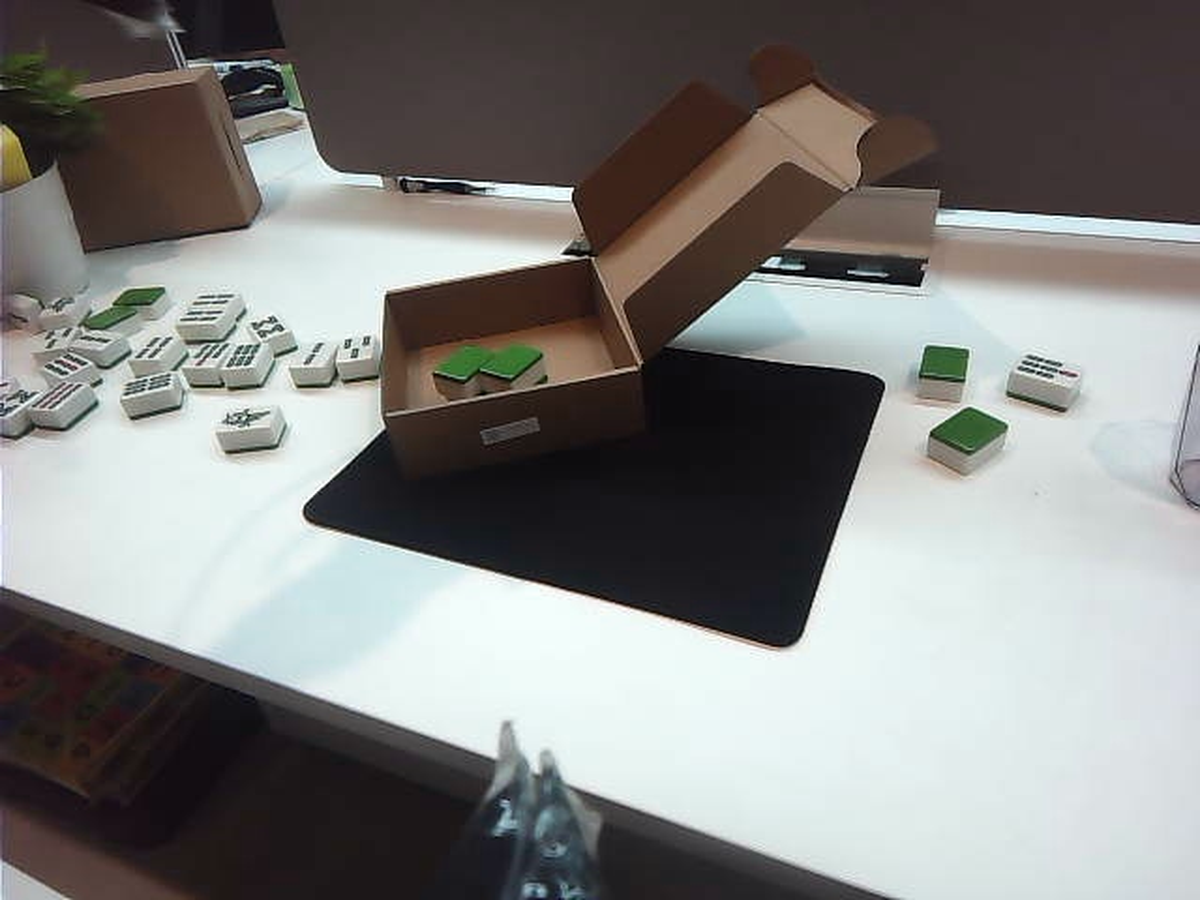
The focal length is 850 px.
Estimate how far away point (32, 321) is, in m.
0.894
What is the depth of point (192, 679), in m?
1.254
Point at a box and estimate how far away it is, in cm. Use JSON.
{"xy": [715, 182], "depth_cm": 69.5}
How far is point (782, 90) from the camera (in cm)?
71.6
